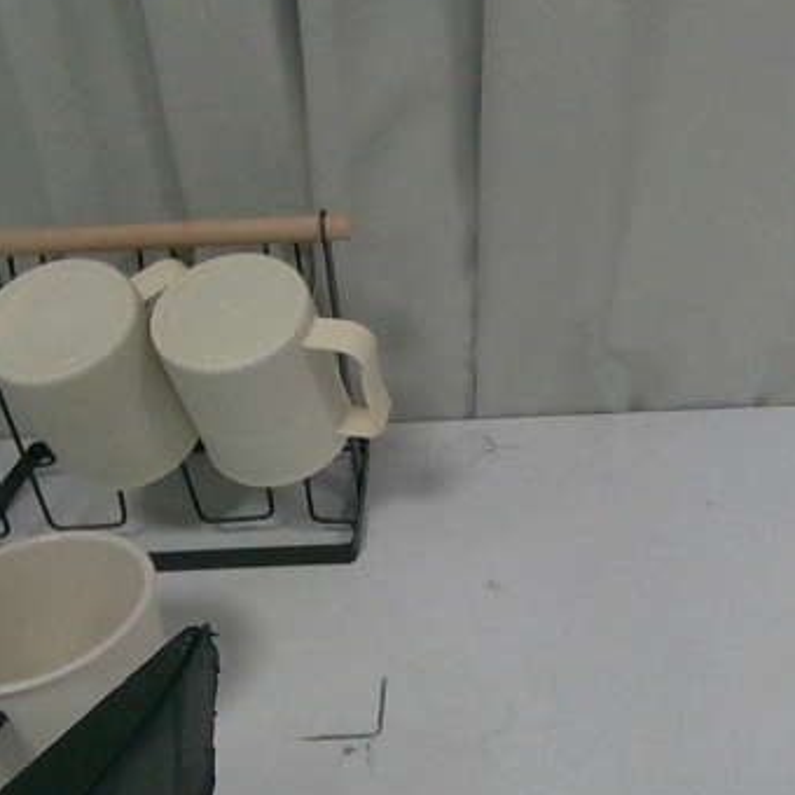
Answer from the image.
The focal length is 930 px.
Relative to my fingers, the cup at <64, 335> is on my left.
Measured along the approach axis, the fingertips are short of the cup at <64, 335> by 0.31 metres.
